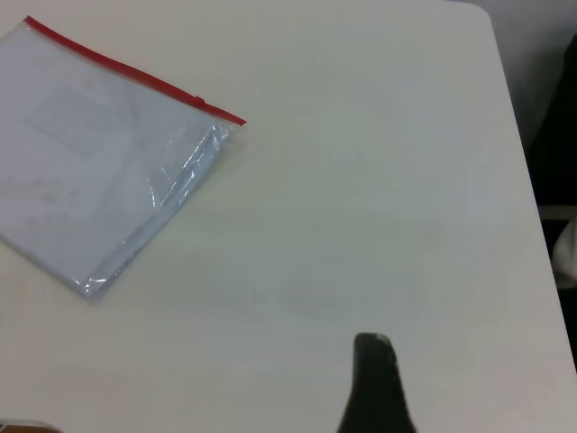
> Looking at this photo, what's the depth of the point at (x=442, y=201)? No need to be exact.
57 centimetres
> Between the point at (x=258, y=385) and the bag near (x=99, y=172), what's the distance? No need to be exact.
27 centimetres
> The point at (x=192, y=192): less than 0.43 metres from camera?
No
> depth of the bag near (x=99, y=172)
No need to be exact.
55 centimetres
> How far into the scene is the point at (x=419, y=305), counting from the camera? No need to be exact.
51 centimetres
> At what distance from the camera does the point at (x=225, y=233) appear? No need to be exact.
53 centimetres
